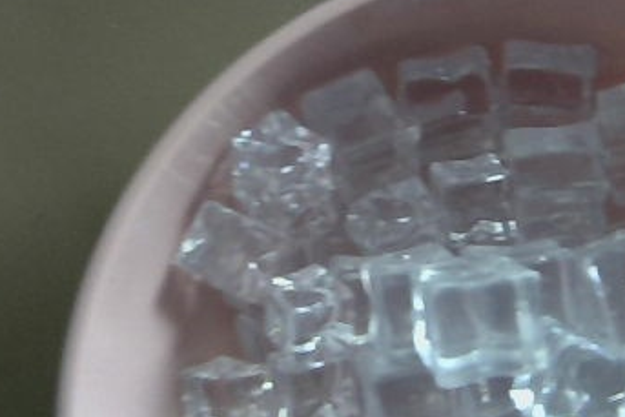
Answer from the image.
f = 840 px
Jaw opening for the ice at column 547, row 84, in cm? Tell me briefly.
Answer: It measures about 2.2 centimetres.
Find the depth of the ice at column 547, row 84. I need it in cm. Tell me briefly.
Answer: The camera is 21.2 centimetres from the ice at column 547, row 84.
